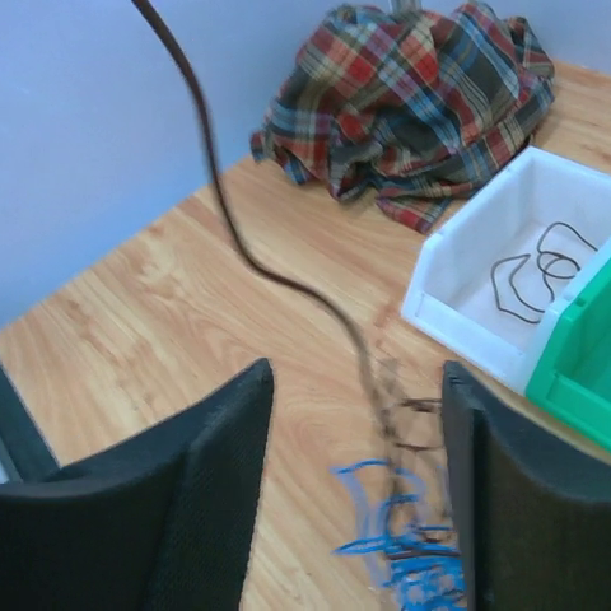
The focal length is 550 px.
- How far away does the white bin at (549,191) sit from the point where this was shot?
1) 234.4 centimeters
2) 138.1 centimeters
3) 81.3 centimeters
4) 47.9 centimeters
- 4
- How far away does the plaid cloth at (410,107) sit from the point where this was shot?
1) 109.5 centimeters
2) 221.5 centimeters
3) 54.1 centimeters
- 3
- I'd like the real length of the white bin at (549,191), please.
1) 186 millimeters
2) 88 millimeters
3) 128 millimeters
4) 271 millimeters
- 1
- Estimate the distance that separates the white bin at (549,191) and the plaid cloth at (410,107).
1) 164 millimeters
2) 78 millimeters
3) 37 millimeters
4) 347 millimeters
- 1
